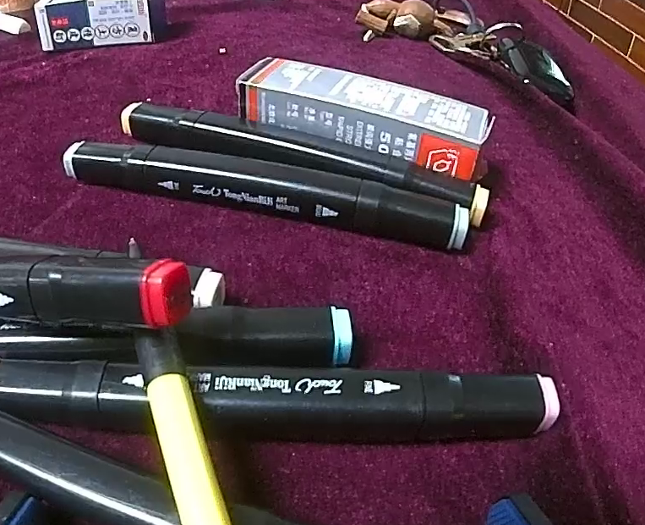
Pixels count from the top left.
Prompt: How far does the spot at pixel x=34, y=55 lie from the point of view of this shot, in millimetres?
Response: 282

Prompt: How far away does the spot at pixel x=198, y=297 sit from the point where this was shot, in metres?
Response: 0.131

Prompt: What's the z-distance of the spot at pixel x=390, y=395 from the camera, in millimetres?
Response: 113

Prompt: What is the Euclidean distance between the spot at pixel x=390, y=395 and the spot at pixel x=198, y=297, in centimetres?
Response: 5.5

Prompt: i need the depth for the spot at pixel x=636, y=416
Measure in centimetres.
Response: 12.8

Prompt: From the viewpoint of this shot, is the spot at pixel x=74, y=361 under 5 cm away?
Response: No.

